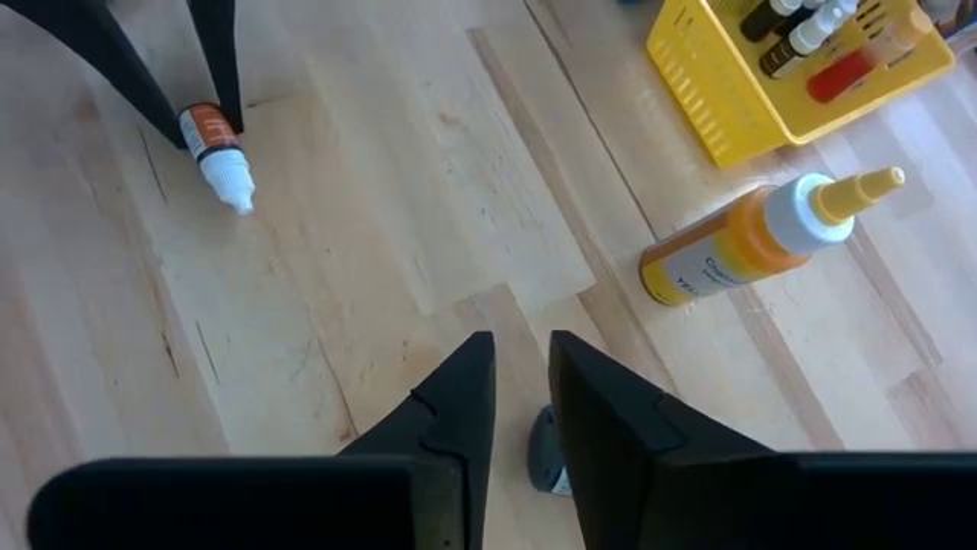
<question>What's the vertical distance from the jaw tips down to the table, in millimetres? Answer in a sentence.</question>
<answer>The drop is 116 mm.</answer>
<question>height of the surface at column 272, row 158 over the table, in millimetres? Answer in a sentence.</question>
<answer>It's 0 mm up.</answer>
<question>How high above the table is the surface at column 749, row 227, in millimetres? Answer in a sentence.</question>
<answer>Its height is 74 mm.</answer>
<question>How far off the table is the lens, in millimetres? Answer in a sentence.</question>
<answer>The camera is at 220 mm.</answer>
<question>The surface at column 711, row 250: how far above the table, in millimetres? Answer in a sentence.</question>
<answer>Its height is 54 mm.</answer>
